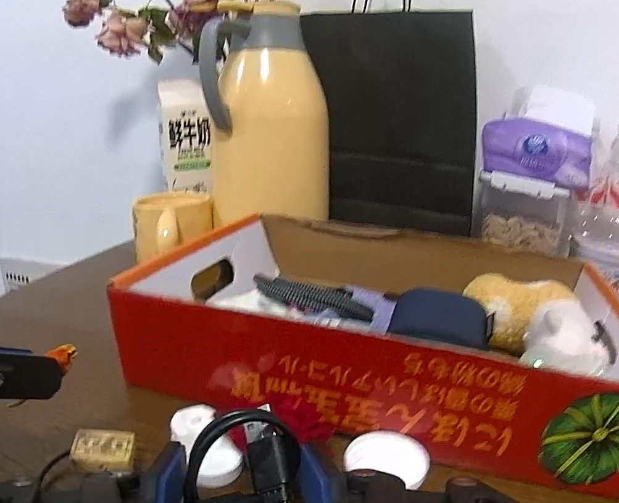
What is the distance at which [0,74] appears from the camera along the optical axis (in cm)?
96.9

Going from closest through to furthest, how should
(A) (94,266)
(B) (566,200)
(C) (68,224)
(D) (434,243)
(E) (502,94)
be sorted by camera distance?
1. (D) (434,243)
2. (B) (566,200)
3. (A) (94,266)
4. (E) (502,94)
5. (C) (68,224)

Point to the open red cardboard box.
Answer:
[364, 386]

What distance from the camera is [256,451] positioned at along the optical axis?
0.442 ft

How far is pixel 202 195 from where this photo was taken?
55.9 centimetres

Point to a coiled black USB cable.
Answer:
(263, 453)

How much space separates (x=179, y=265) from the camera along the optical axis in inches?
12.91

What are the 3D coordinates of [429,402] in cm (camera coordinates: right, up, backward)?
(5.9, -7.0, -20.8)

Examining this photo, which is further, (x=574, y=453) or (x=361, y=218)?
(x=361, y=218)

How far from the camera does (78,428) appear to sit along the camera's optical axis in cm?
23.1

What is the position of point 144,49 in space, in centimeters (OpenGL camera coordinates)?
(-22.2, 30.3, -58.8)

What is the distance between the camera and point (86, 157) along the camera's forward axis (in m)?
0.921

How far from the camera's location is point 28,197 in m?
1.033

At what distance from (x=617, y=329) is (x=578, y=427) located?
11.5 centimetres

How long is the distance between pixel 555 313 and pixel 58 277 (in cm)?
51.5

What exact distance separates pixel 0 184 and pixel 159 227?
3.090 ft

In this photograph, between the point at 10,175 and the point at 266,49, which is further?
the point at 10,175

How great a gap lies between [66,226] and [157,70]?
45.8cm

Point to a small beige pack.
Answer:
(102, 448)

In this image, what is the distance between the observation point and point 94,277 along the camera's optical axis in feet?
1.604
